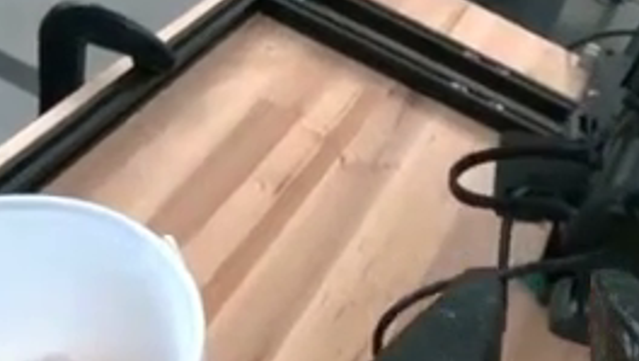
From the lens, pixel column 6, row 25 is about 202 cm away.
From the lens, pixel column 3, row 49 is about 195 cm away.
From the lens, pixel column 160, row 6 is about 220 cm away.
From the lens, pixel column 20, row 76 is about 190 cm away.
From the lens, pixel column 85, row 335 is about 43 cm away.
